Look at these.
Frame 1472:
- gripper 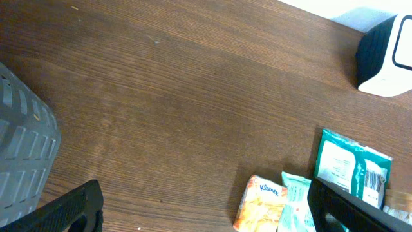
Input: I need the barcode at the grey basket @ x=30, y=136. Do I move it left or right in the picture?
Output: left
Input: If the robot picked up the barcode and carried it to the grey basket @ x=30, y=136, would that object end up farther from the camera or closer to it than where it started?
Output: closer
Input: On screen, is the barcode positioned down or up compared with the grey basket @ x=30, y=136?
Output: down
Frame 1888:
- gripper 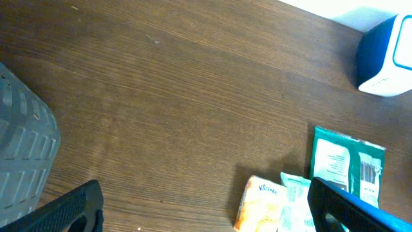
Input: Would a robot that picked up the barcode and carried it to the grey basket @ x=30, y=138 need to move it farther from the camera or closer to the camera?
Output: closer
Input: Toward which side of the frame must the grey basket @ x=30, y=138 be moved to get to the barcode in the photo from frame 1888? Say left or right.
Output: right
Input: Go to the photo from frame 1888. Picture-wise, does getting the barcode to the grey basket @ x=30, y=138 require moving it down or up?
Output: up
